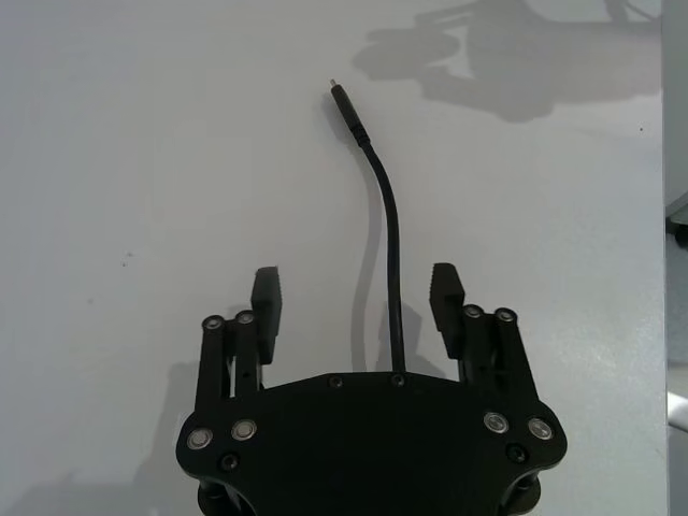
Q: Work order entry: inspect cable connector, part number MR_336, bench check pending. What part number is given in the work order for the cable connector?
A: MR_336
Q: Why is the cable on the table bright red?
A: The cable is not red; it is black.
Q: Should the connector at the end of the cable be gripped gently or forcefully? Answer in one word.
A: Gently
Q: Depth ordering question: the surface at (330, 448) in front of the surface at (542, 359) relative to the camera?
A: Yep.
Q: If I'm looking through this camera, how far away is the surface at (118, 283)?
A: 207 millimetres, roughly.
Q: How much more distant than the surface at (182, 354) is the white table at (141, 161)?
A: About 42 millimetres.
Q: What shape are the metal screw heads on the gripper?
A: Round
